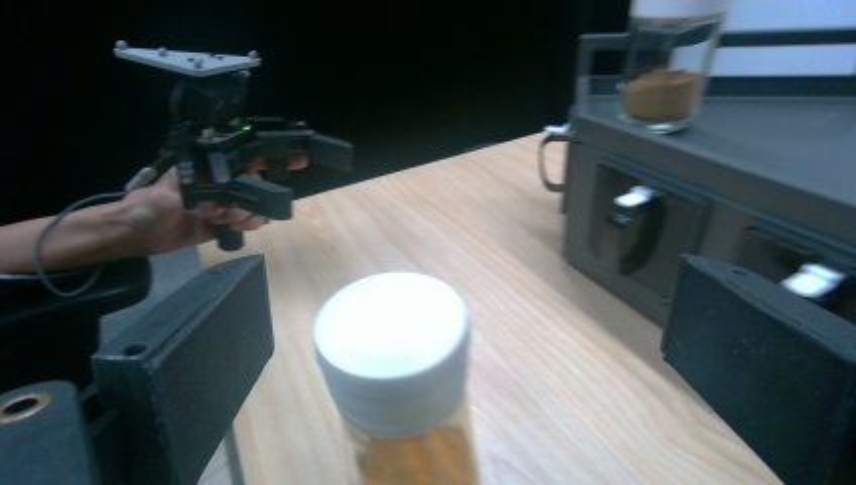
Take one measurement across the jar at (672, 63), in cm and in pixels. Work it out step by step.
True size ≈ 5.9 cm
Opposite edges: (626, 56), (708, 69)
Size in pixels = √((708 - 626)² + (69 - 56)²) = 83 px
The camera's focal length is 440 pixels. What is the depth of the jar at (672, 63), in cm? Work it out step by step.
Distance from the camera = focal length × true size / size in pixels = 440 × 5.9 / 83 = 31.3 cm
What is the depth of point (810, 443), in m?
0.064
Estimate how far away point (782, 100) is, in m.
0.391
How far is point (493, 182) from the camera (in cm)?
58.3
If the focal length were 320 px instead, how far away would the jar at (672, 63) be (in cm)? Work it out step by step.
Distance from the camera = focal length × true size / size in pixels = 320 × 5.9 / 83 = 22.7 cm
